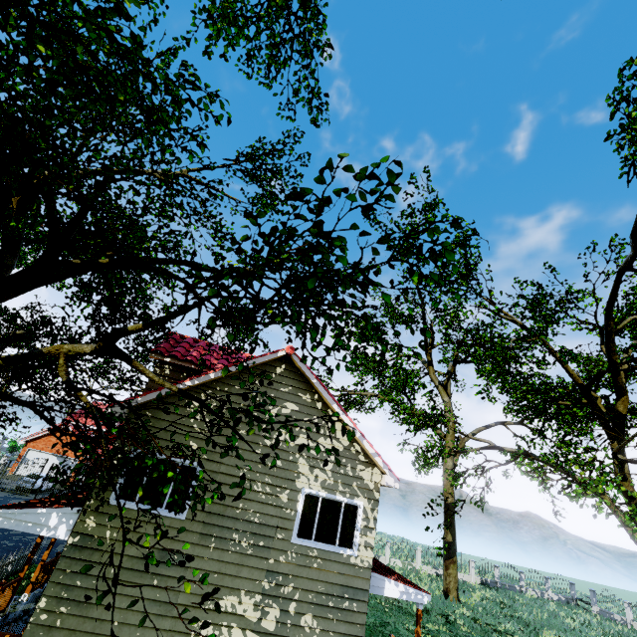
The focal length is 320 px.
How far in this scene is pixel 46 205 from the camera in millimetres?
6711

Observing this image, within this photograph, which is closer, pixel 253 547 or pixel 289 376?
pixel 253 547

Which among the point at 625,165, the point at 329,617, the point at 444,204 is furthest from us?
the point at 444,204

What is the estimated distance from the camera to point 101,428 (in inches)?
150

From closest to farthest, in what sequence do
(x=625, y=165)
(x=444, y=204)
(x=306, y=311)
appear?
(x=306, y=311) < (x=625, y=165) < (x=444, y=204)

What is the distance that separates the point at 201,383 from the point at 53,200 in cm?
596

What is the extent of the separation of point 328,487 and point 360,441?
1.69 m

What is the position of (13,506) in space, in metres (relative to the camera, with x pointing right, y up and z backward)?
(-7.72, -4.75, -8.06)

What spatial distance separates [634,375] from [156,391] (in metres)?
19.1

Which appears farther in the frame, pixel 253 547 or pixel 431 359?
pixel 431 359

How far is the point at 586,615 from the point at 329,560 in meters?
38.6

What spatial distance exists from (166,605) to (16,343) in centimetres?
2937

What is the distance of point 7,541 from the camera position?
16.1 metres

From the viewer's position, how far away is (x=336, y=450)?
11.1 ft

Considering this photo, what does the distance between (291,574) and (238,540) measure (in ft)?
5.63

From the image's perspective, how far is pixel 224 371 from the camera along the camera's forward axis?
373cm

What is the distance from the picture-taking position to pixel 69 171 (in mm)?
4984

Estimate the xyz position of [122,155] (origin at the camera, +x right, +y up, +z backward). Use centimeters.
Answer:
(-300, 249, -488)

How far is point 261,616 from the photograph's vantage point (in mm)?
8195

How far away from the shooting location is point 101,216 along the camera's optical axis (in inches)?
364

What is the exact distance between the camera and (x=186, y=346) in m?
11.2

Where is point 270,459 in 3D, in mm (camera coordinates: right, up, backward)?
(-1475, -4304, -9734)

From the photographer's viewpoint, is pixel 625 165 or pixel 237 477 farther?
pixel 625 165
